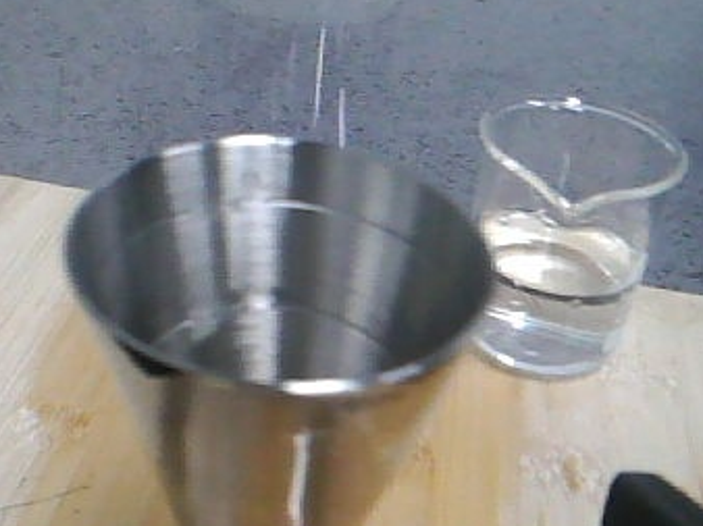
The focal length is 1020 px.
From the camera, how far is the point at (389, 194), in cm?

~12.5 centimetres

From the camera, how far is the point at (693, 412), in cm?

~27.2 centimetres

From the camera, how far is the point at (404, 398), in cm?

~10.2 centimetres

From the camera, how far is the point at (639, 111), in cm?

~46.2 centimetres

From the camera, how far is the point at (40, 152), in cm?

~37.8 centimetres

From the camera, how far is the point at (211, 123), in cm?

~41.1 centimetres

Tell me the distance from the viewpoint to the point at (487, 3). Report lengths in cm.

~55.7 centimetres

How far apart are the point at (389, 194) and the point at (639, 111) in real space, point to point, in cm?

~36.3 centimetres

